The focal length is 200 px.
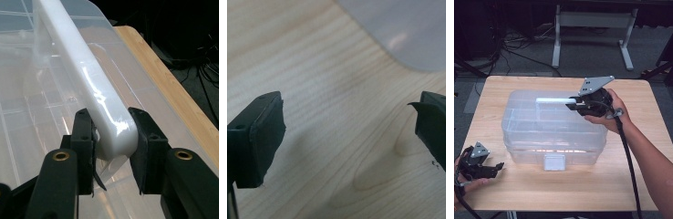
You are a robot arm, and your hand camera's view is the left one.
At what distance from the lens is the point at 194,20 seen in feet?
4.632

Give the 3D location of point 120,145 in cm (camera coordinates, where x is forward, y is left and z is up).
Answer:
(8.4, -0.5, -1.5)

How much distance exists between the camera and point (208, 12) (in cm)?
134.0

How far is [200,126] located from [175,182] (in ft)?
1.312

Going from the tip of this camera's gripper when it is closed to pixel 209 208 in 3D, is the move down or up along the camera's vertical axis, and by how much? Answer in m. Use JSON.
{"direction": "down", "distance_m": 0.018}

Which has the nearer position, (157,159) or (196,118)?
(157,159)

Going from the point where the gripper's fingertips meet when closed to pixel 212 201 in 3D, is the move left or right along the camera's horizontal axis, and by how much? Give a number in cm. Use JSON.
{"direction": "right", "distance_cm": 2.6}

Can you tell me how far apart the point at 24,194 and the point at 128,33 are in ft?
1.834

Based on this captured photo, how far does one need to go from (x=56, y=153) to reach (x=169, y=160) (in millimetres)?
40

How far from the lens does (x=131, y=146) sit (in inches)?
3.39

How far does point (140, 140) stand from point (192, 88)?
161.4 centimetres

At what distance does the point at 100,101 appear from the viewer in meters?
0.090

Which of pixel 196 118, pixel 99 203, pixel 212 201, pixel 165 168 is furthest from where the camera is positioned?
pixel 196 118

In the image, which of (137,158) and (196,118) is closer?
(137,158)

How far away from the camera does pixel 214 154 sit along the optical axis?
15.57 inches

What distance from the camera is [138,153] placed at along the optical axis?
8.7 centimetres

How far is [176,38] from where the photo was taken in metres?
1.548

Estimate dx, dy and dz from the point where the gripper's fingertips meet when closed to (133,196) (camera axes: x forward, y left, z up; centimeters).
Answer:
(18.6, -3.5, -12.3)

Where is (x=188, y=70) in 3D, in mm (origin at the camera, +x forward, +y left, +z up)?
(1667, -640, 316)

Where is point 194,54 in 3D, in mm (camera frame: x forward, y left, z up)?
(1564, -649, 422)

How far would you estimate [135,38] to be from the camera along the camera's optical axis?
1.815 ft

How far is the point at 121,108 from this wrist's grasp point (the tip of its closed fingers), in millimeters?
23

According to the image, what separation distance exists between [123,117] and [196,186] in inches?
1.59

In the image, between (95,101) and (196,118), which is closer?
(95,101)

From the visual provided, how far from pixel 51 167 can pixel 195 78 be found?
1750mm

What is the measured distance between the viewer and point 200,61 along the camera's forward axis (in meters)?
1.679

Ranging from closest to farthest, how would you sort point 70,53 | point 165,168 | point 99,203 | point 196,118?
point 165,168, point 70,53, point 99,203, point 196,118
